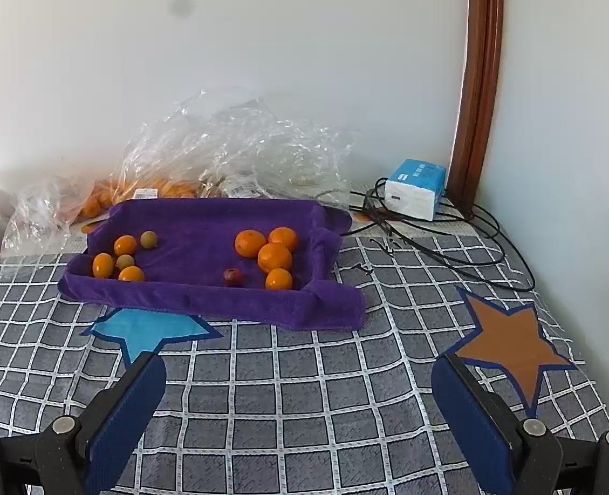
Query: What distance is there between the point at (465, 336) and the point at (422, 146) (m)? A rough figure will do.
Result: roughly 0.45 m
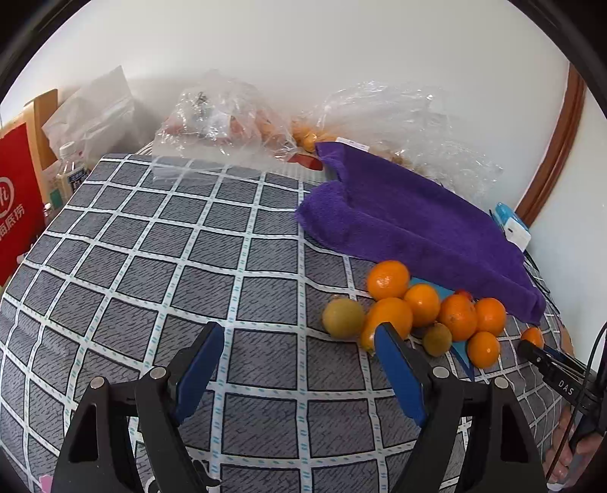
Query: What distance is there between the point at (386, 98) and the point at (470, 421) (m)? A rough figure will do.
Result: roughly 0.46 m
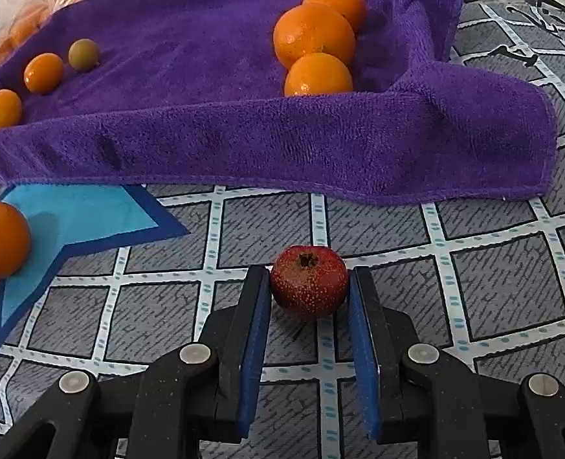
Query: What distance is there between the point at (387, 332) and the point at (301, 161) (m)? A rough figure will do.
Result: roughly 0.08 m
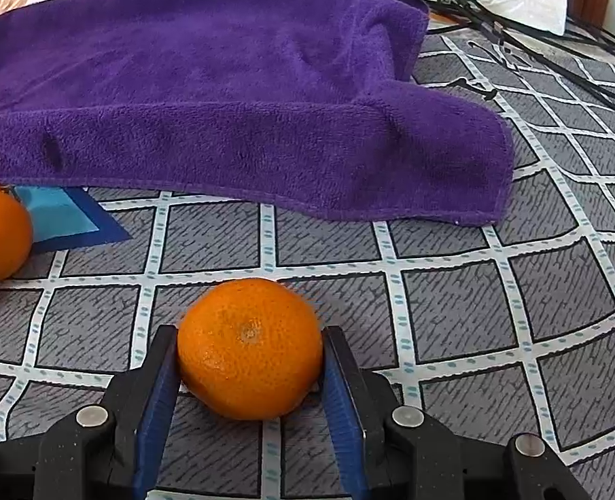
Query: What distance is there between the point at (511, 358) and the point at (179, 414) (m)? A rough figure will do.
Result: roughly 0.10 m
